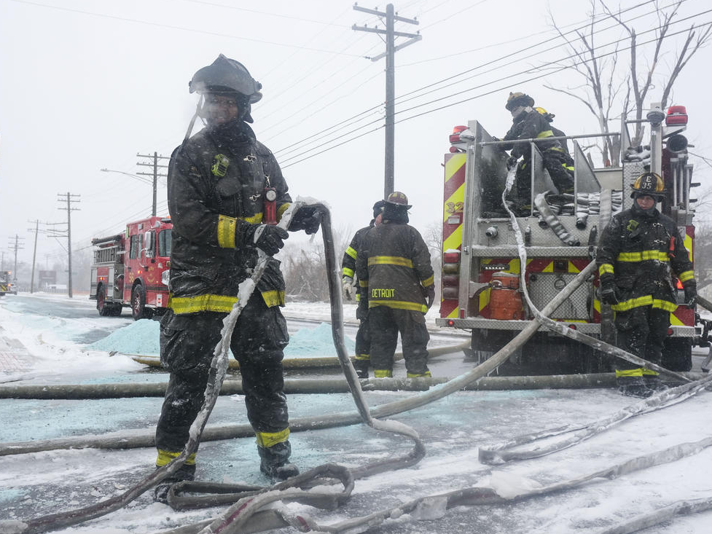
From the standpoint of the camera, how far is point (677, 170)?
5520 millimetres

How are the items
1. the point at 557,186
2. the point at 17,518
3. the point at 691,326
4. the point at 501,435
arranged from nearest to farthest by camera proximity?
the point at 17,518, the point at 501,435, the point at 691,326, the point at 557,186

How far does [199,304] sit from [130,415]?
180 cm

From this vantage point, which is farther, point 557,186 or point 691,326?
point 557,186

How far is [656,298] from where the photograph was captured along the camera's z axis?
4.68 meters

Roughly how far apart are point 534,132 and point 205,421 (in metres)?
4.55

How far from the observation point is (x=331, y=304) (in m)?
2.62

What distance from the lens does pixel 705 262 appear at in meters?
32.7

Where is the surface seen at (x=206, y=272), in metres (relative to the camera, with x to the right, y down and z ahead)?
(-0.61, 0.02, 2.48)

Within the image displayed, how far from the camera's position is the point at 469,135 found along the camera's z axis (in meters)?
5.49

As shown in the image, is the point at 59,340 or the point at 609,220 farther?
the point at 59,340

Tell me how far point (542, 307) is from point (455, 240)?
0.97 meters

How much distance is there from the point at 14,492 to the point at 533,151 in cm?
469

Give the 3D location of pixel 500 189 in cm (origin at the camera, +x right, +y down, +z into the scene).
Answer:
(144, -77, 605)

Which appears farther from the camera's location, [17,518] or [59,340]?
[59,340]

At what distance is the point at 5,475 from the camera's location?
2.59m

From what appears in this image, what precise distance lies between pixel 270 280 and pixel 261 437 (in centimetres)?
68

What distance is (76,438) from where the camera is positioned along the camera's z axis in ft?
9.59

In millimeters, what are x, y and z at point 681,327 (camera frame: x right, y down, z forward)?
(2632, 489, 4894)

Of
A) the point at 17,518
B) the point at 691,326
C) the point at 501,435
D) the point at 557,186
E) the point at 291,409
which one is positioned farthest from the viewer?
the point at 557,186

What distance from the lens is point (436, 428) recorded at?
3557mm

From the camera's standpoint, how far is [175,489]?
222 cm

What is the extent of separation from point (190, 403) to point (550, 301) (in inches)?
134
